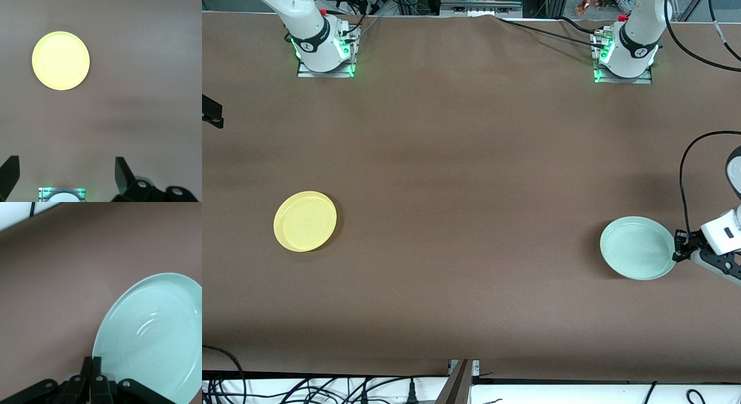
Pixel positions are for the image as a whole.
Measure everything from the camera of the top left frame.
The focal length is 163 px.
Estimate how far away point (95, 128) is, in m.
0.613
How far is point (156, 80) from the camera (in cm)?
57.6
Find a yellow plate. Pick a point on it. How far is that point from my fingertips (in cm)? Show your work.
Where the fingertips would meet: pixel (69, 160), depth ~ 16.4 cm
Yellow plate: pixel (60, 60), depth ~ 53.6 cm
Ahead = object depth - fingertip depth = 53.6 - 16.4 = 37.2 cm
Right of the fingertips ~ -5.3 cm
Down from the fingertips ~ -19.6 cm
Total distance = sqrt(ahead**2 + right**2 + down**2) = sqrt(37.2**2 + (-5.3)**2 + (-19.6)**2) = 42.4 cm
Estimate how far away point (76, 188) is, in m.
0.684
